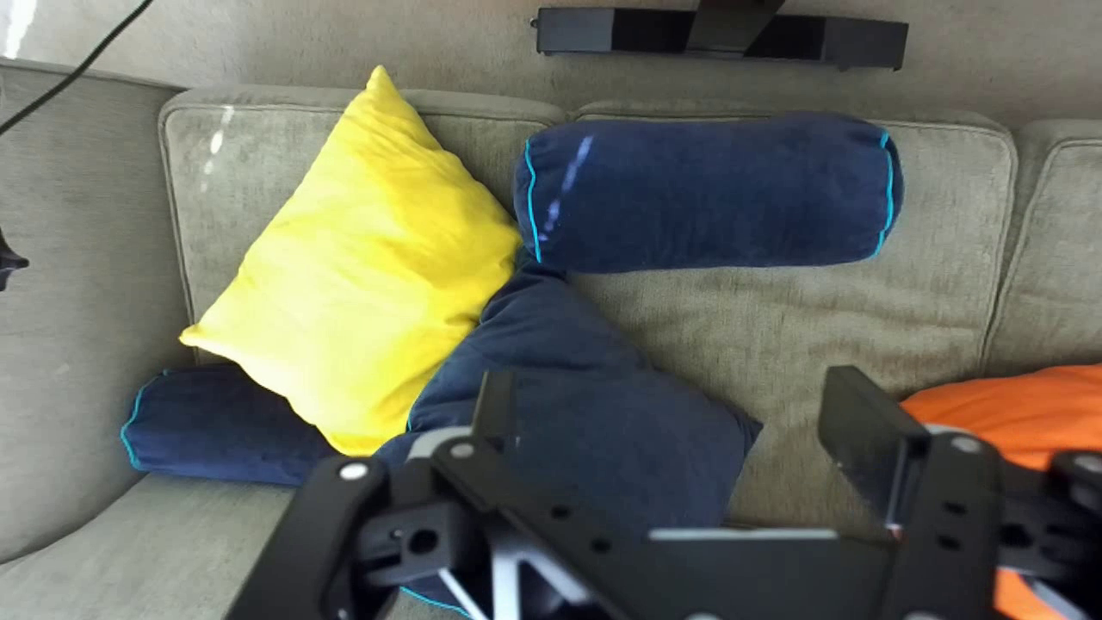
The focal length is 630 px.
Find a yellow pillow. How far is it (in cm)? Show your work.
Position in the image: (379, 267)
Edge pixels: (282, 396), (457, 157)
Apparent size = √((457 − 282)² + (396 − 157)²) = 296 px
True size ≈ 36.8 cm
Distance = focal length × true size / apparent size = 630 × 36.8 / 296 = 78.3 cm
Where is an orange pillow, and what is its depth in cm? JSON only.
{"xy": [1024, 409], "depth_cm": 74.2}
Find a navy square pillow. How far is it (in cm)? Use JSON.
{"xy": [560, 331], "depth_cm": 72.0}
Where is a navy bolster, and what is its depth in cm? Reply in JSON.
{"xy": [706, 194], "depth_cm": 67.5}
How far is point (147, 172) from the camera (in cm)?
87.9
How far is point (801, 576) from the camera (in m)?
0.089
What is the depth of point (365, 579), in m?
0.098
